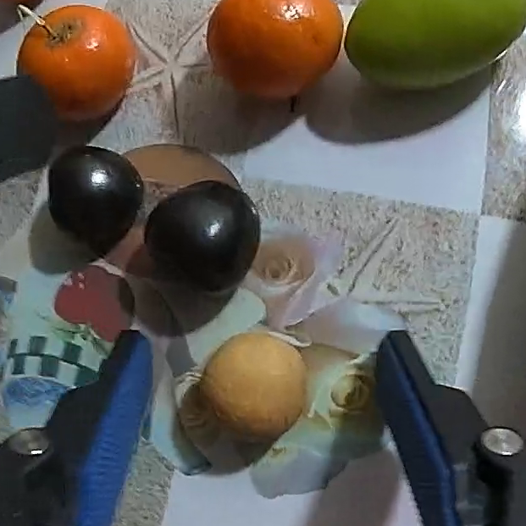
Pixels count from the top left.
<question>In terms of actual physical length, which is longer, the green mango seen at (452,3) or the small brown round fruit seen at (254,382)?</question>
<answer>green mango</answer>
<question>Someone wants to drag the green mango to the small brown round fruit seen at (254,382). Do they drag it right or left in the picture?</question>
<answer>left</answer>
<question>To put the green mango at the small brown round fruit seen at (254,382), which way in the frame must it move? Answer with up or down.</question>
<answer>down</answer>
